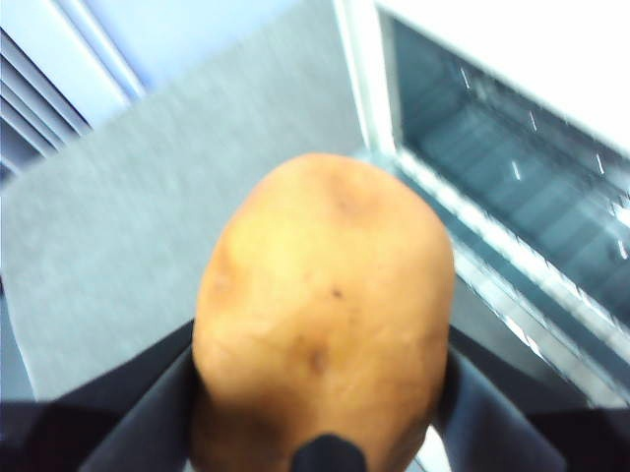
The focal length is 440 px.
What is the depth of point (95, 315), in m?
0.43
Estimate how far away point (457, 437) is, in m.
0.10
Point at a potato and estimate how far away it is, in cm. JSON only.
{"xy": [320, 336], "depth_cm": 8.2}
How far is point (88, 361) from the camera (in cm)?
40.6
